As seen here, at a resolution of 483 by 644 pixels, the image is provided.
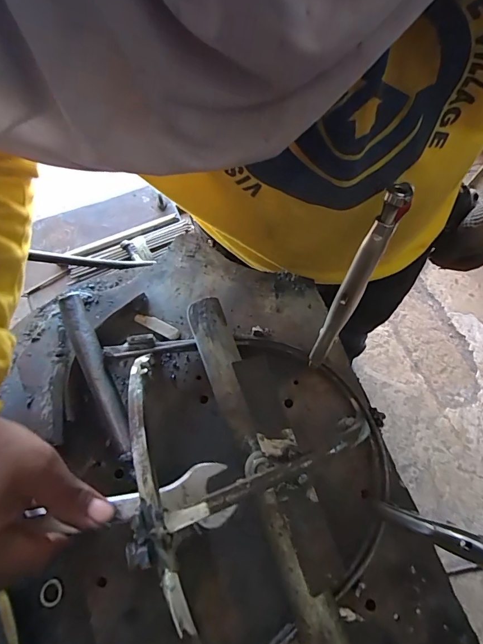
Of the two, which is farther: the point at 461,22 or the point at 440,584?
the point at 440,584

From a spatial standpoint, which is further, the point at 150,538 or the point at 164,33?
the point at 150,538

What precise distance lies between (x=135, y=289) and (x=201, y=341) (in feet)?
0.355

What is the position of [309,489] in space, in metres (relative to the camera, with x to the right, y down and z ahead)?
(0.044, 0.106, 0.258)

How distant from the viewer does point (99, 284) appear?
0.420 m

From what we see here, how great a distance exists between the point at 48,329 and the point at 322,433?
28.2 cm

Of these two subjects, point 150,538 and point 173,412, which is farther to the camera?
point 173,412

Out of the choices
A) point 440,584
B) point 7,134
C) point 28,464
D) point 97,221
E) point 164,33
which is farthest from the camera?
point 97,221

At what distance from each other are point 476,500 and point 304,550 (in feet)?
3.728

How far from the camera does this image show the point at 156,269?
397 mm

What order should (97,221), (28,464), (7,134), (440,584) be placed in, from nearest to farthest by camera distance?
(7,134), (28,464), (440,584), (97,221)

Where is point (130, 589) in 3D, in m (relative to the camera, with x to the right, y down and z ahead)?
(-0.090, 0.213, 0.333)

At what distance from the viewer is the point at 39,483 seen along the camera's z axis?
0.800 feet

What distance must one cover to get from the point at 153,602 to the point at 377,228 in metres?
0.333

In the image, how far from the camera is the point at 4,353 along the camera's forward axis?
0.878ft

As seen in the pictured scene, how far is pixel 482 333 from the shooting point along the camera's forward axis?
4.160 feet

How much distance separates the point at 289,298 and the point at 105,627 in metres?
0.310

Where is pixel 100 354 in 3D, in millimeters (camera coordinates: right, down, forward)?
(-126, 27, 349)

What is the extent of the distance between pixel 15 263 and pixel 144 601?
28.3 centimetres

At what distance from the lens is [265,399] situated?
27.2 cm

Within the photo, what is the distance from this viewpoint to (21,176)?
0.952ft

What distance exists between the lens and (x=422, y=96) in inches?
8.51

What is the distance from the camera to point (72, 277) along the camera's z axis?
2.296ft
